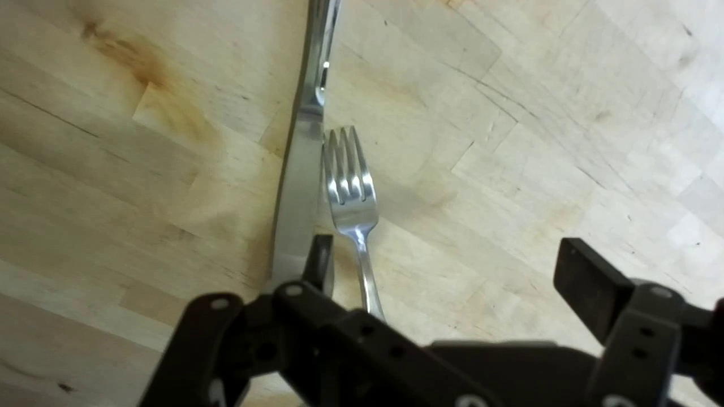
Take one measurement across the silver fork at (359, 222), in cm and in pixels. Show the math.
True span ≈ 2.7 cm
Edge pixels: (335, 228), (378, 219)
Span in the image = √((378 - 335)² + (228 - 219)²) = 44 px
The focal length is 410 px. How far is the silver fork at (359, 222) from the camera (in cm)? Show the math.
Distance = focal length · true span / span in the image = 410 · 2.7 / 44 = 25.2 cm
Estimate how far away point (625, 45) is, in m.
0.23
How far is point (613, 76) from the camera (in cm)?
23.8
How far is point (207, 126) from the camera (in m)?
0.22
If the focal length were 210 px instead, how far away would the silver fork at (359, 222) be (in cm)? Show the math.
Distance = focal length · true span / span in the image = 210 · 2.7 / 44 = 12.9 cm
